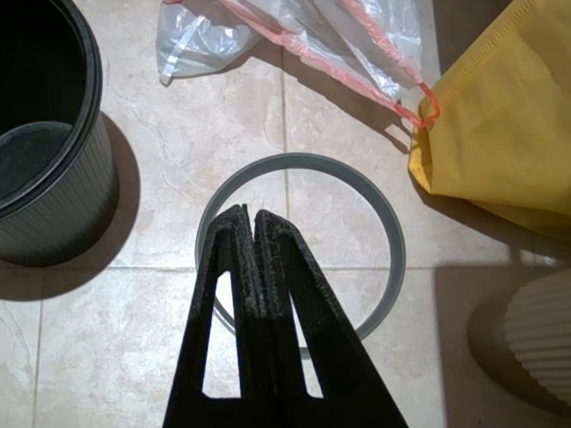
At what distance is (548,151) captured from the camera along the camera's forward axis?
1.832ft

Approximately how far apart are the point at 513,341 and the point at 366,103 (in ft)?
1.12

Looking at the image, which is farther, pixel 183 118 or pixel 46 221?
pixel 183 118

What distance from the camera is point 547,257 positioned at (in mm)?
718

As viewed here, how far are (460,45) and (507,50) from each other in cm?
23.2

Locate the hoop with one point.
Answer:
(301, 161)

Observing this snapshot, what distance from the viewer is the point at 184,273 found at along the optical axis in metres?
0.65

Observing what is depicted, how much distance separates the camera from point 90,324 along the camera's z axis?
24.43 inches

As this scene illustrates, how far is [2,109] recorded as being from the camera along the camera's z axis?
0.63 meters

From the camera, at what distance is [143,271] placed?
2.123 feet

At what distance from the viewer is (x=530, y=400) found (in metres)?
0.65

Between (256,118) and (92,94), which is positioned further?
(256,118)

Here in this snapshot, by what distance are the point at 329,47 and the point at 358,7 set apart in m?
0.08

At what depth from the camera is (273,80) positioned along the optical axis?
73.9cm

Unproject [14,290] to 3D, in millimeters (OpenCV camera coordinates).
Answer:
(-328, 92, 620)

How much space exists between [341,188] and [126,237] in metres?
0.28

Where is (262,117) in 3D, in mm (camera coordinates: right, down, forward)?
(-34, -124, 722)

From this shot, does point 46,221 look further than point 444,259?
No
